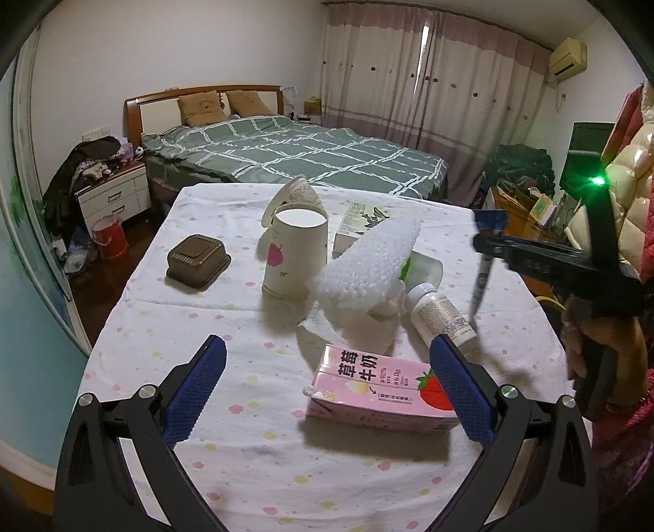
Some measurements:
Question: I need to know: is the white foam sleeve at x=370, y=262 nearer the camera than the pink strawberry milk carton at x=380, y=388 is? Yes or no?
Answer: No

